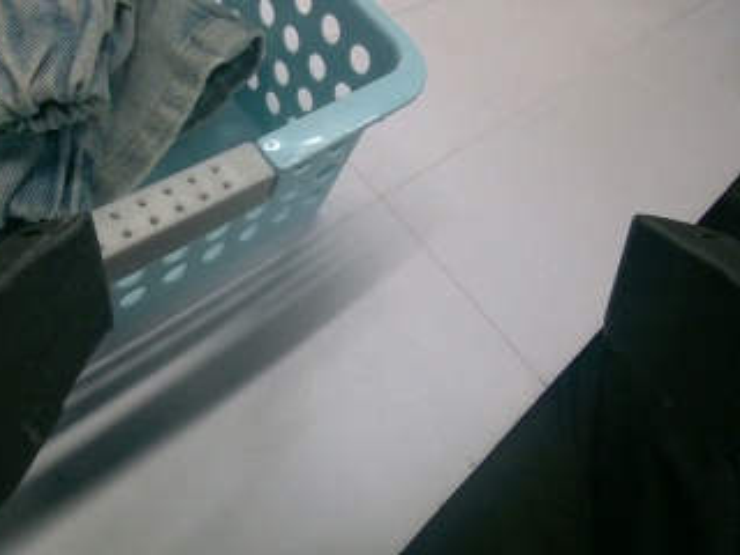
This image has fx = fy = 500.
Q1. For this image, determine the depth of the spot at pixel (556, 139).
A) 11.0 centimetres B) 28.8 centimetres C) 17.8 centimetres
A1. B

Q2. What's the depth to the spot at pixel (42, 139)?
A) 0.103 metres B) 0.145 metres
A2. B

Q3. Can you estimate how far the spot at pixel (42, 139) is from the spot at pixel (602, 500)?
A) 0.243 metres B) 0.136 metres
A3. A

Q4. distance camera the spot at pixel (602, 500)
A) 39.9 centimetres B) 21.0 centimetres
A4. B

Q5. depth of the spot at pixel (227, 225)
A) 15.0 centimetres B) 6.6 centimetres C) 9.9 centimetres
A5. A

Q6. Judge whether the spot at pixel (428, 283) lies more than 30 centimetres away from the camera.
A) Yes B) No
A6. B

